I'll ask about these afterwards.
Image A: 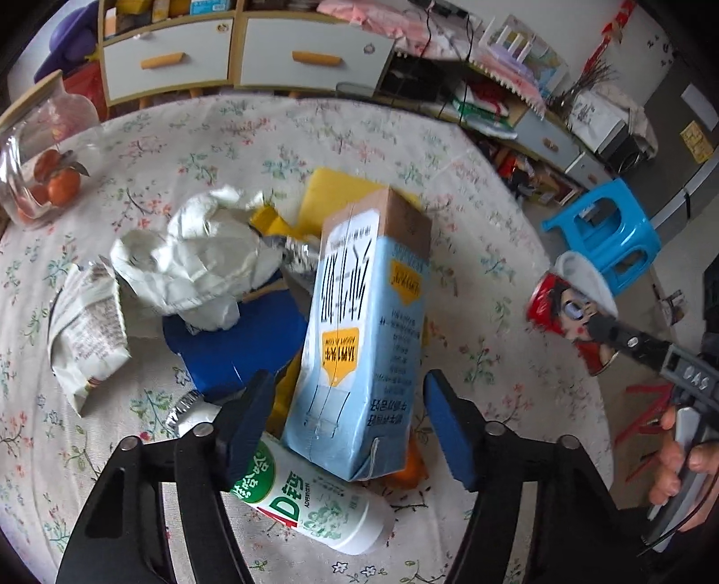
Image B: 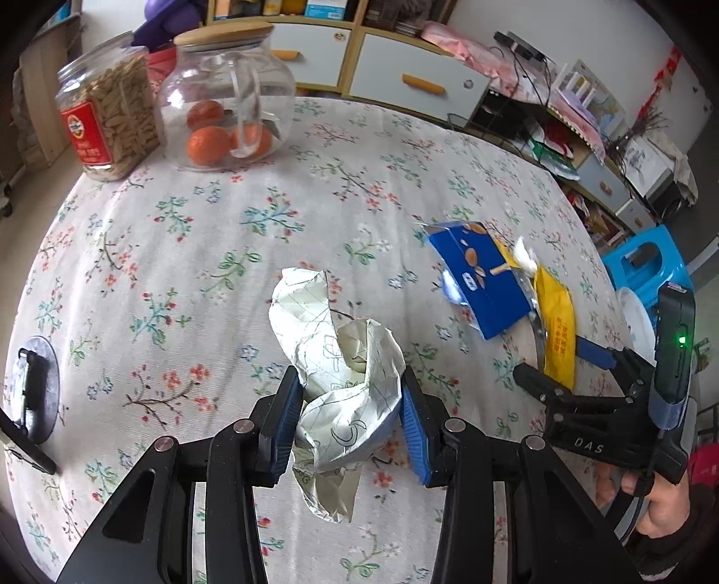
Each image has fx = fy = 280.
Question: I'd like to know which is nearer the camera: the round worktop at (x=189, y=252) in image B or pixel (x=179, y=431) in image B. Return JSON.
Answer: {"answer": "pixel (x=179, y=431) in image B"}

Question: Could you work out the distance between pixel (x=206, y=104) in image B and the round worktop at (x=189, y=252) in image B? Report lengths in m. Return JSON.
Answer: {"answer_m": 0.113}

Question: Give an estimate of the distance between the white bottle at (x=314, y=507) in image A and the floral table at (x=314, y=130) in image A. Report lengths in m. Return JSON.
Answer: {"answer_m": 0.311}

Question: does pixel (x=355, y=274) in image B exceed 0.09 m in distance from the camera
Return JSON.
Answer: {"answer": true}

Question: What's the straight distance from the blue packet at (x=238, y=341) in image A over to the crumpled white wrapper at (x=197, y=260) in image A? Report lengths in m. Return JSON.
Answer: {"answer_m": 0.050}

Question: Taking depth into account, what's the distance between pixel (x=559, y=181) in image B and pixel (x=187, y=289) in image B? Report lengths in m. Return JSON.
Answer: {"answer_m": 1.292}

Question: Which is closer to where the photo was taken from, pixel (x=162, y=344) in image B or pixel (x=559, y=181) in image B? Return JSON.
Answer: {"answer": "pixel (x=162, y=344) in image B"}

